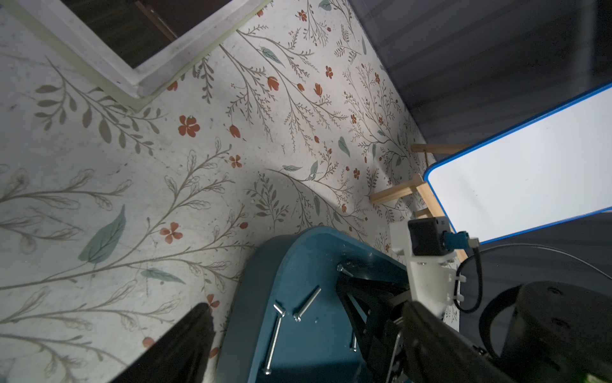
[request] How far are the fingers' ends from the thin screw at <309, 302> in millimetres? Answer in JSON.
[reply] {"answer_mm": 152}
